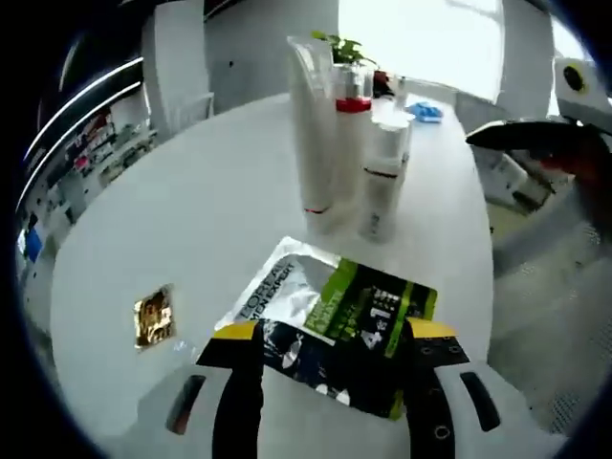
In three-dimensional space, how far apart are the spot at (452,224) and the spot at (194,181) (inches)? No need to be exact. 17 inches
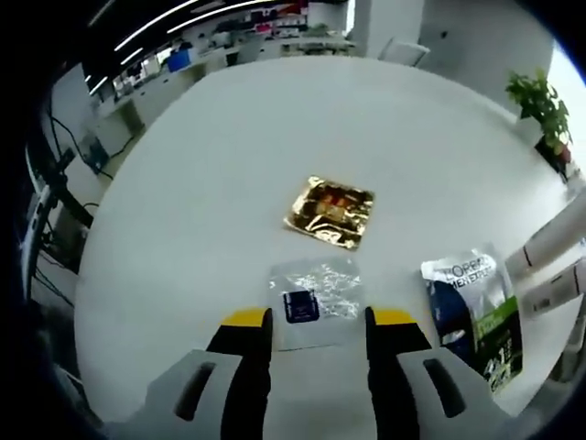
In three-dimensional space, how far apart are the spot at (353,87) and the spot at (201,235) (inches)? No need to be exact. 16 inches
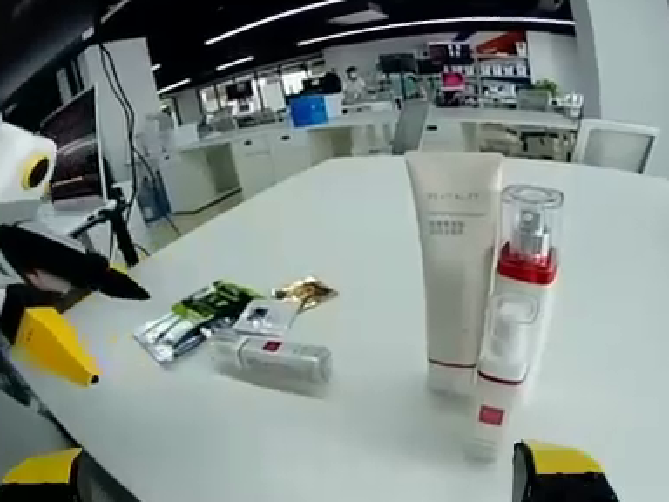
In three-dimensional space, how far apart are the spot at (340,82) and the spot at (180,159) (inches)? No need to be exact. 113 inches
